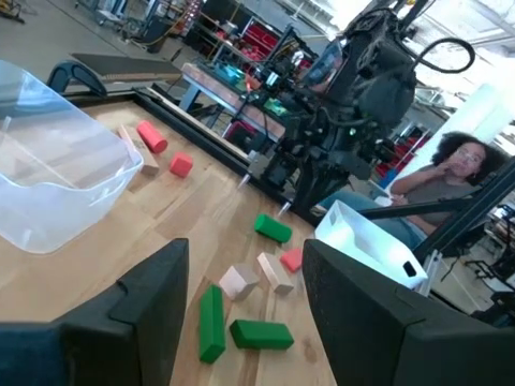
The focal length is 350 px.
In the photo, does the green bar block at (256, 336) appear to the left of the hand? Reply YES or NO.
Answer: NO
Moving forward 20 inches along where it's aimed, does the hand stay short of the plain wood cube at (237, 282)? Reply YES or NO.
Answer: NO
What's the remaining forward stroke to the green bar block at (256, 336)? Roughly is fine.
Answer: about 7 inches
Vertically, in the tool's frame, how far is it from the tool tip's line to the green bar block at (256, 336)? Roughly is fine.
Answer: down: 8 inches
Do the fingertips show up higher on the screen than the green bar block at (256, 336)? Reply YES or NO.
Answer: YES
